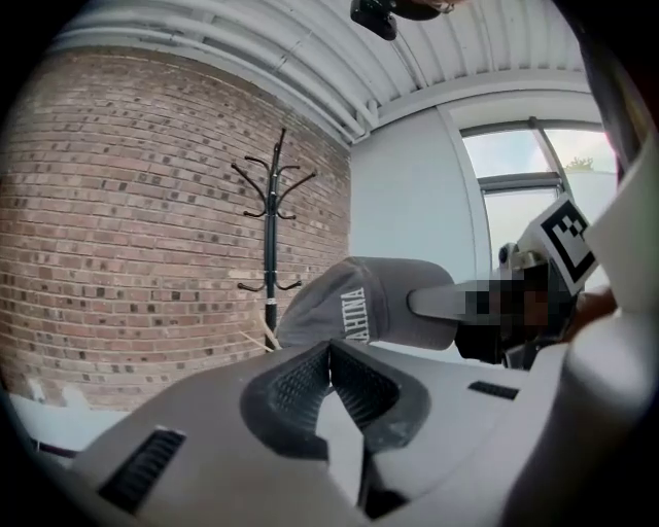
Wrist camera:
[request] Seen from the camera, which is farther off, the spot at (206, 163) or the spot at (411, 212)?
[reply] The spot at (411, 212)
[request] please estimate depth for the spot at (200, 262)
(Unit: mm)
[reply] 638 millimetres
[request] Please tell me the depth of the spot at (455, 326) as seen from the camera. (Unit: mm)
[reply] 118 millimetres
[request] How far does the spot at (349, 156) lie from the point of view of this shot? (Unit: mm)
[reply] 1634 millimetres
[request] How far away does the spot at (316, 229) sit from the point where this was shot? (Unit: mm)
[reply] 1227 millimetres
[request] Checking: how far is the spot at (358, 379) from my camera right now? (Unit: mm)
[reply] 76 millimetres
